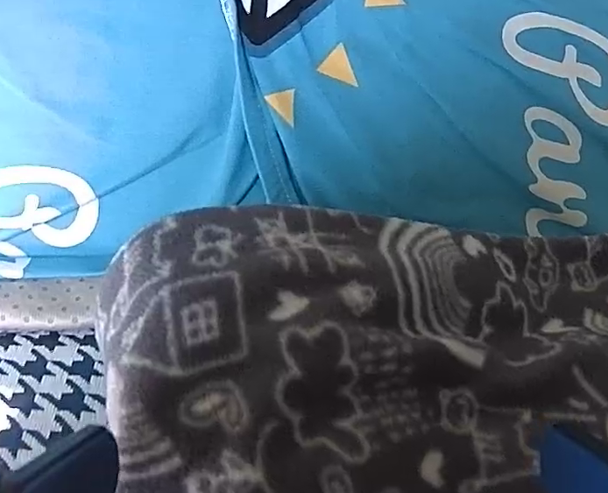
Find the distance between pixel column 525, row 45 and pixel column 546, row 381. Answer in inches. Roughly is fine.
8 in
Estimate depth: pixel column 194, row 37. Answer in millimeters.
306 mm
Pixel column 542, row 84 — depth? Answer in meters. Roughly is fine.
0.32 m
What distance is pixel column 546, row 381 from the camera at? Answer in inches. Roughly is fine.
7 in
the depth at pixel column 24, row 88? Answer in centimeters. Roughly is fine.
31 cm
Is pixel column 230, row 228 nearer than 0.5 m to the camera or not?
yep
